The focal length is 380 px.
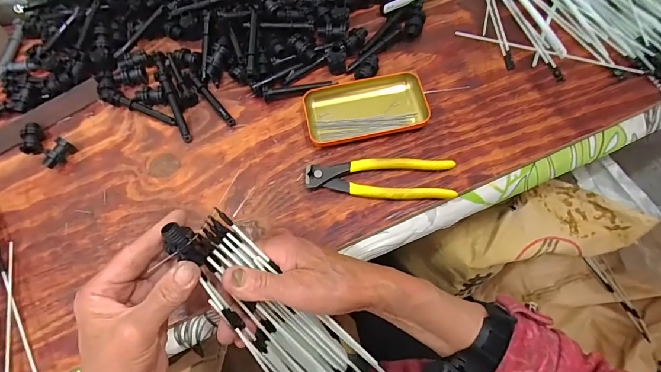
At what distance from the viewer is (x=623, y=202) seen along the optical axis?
57.2 centimetres

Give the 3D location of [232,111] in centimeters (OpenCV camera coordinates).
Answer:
(-12.5, -9.6, 48.7)

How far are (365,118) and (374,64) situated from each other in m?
0.075

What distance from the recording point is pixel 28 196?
1.504ft

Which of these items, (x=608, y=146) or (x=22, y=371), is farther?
(x=608, y=146)

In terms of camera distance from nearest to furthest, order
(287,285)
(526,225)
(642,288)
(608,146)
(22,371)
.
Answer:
(287,285) < (22,371) < (608,146) < (526,225) < (642,288)

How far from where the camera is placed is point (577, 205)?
564 mm

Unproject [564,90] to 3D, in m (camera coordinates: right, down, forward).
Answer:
(0.292, -0.120, 0.477)

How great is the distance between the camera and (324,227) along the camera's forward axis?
1.378ft

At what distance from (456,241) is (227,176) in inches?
14.43

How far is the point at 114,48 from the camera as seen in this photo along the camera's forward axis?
0.524m

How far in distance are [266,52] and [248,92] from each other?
59 mm

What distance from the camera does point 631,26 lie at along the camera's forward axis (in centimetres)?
50.1

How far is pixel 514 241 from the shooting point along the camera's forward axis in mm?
558

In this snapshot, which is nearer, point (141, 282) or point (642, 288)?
point (141, 282)

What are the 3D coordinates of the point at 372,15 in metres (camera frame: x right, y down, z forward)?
(0.059, -0.241, 0.538)

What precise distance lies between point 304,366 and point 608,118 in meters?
0.464

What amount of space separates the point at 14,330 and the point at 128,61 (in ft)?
1.107

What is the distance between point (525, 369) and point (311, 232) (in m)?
0.231

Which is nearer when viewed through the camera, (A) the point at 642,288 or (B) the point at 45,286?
(B) the point at 45,286

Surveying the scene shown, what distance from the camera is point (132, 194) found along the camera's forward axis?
1.482 feet

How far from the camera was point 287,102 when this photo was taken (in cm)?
49.0

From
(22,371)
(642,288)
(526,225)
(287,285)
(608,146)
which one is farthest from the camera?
(642,288)
